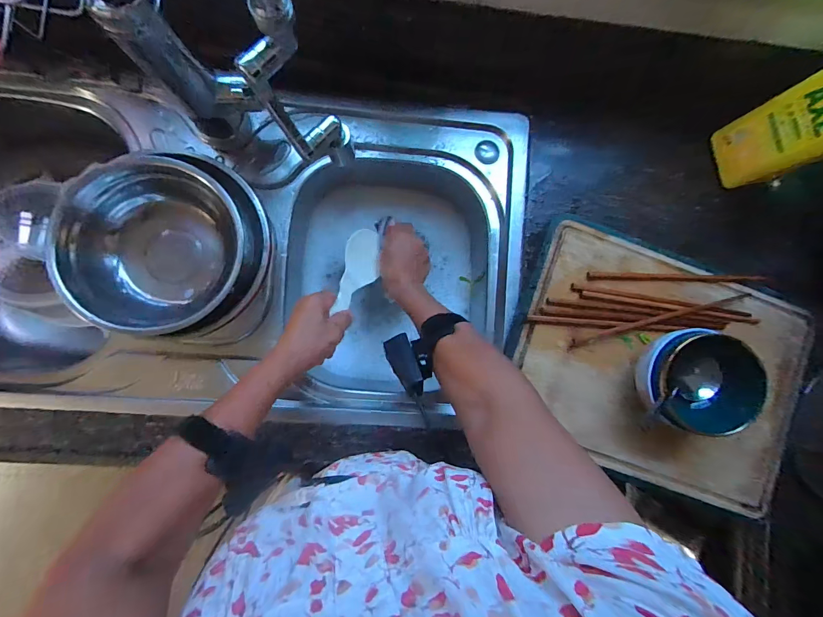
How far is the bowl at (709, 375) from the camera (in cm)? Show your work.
Edges: (634, 382), (768, 382)
Physical size ≈ 15.5 cm
Size in the image = 768 - 634 = 134 px
Focal length ≈ 360 px
Distance from the camera = focal length · physical size / size in the image = 360 · 15.5 / 134 = 41.6 cm
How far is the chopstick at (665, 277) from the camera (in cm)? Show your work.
Edges: (586, 276), (766, 279)
Physical size ≈ 23.1 cm
Size in the image = √((766 - 586)² + (279 - 276)²) = 180 px
Distance from the camera = focal length · physical size / size in the image = 360 · 23.1 / 180 = 46.2 cm
